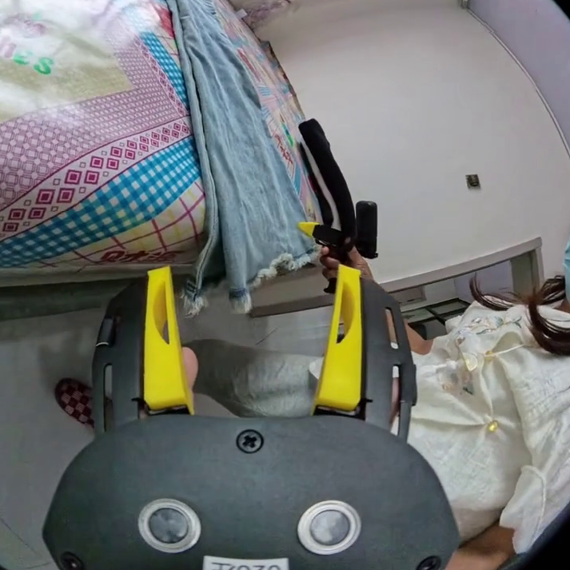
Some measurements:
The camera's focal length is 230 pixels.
1. What depth would a depth sensor at the camera report for the point at (65, 233) in inches? Reply in plain English.
Estimated at 3.7 in.
2. depth of the point at (228, 143)
Use inches. Reply in plain English.
About 9.5 in.
3. depth of the point at (107, 137)
Use inches. Reply in plain English.
The camera is 3.8 in from the point at (107, 137).
4. How far off is the point at (427, 254) from whoever took this picture in inches? Reply in plain English.
Approximately 50.2 in.
5. Which is nearest the camera out of the point at (356, 105) and the point at (261, 123)? Reply in plain English.
I'd say the point at (261, 123).
6. What is the direct line distance between the point at (180, 77) and the point at (427, 254) in inches? Reply in plain English.
About 59.2 in.
